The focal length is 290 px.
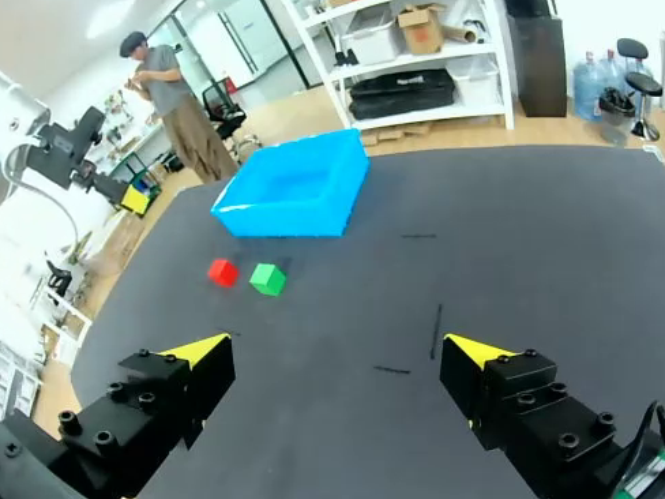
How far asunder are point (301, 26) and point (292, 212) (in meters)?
1.623

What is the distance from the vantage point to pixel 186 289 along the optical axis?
0.472m

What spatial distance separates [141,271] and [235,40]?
12.612 feet

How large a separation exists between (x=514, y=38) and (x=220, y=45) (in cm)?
372.2

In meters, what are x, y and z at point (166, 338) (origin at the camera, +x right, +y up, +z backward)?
(-0.278, -0.150, -0.410)

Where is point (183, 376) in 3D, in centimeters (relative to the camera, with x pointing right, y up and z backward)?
(-4.6, -3.9, -7.3)

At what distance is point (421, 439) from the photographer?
198 millimetres

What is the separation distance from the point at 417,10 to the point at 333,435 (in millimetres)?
1779

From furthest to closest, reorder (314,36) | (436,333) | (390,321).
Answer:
(314,36) > (390,321) > (436,333)

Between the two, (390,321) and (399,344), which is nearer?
(399,344)

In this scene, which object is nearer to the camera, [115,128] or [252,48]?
[252,48]

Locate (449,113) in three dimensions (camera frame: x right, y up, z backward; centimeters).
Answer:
(70.6, 83.0, -152.4)

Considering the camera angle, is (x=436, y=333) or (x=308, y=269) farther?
(x=308, y=269)

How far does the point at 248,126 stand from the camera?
10.848ft

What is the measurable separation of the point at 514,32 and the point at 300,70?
105.22 inches

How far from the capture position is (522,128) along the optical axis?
1.368m

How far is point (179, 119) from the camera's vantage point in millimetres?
1511

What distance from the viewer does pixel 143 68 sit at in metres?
1.249

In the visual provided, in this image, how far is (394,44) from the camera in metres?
1.307

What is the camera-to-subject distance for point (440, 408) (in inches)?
8.25

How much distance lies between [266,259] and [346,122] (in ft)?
5.537

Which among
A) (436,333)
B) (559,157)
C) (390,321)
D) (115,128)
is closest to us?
(436,333)

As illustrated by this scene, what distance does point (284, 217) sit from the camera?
15.53 inches
